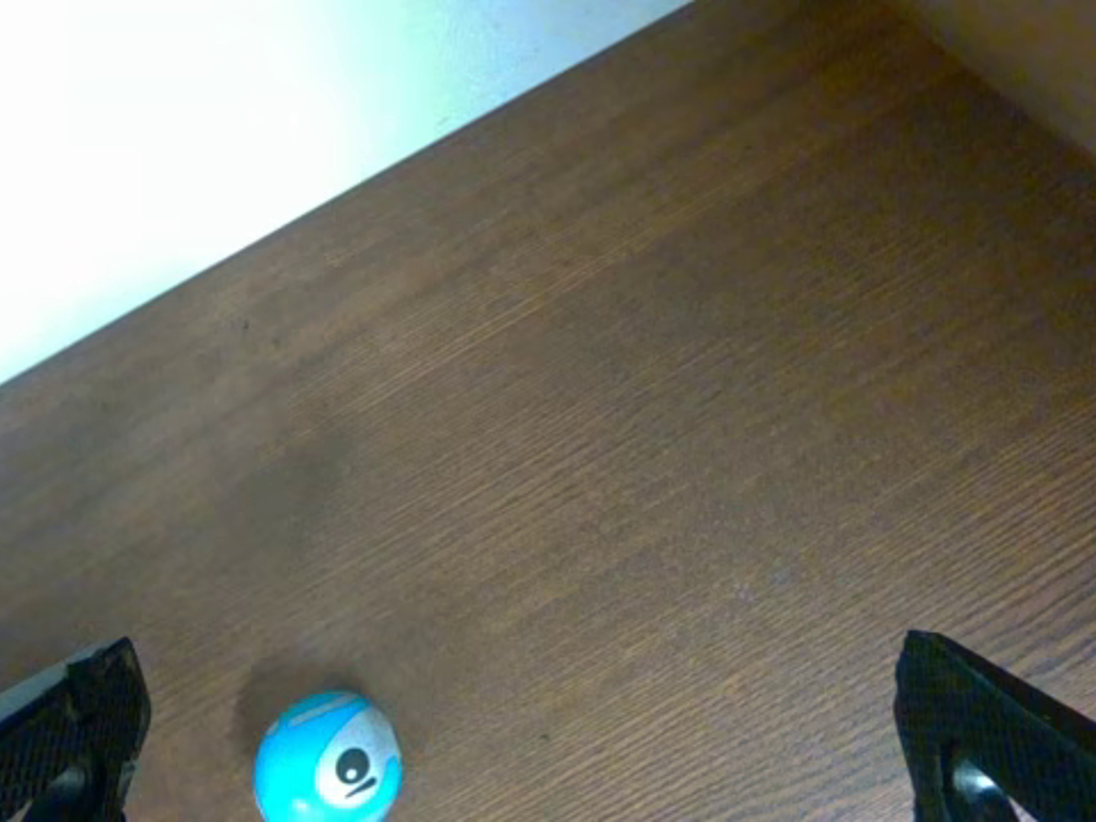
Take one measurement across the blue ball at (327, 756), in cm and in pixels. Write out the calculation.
Physical span ≈ 5.6 cm
Opposite edges: (259, 756), (400, 756)
Span in the image = 400 - 259 = 141 px
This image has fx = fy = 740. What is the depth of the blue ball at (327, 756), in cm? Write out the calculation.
Distance from the camera = focal length · physical span / span in the image = 740 · 5.6 / 141 = 29.4 cm
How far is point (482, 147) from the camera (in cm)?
47.0
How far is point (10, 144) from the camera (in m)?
0.353
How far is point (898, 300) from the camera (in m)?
0.379
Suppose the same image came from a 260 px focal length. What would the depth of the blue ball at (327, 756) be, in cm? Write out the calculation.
Distance from the camera = focal length · physical span / span in the image = 260 · 5.6 / 141 = 10.3 cm
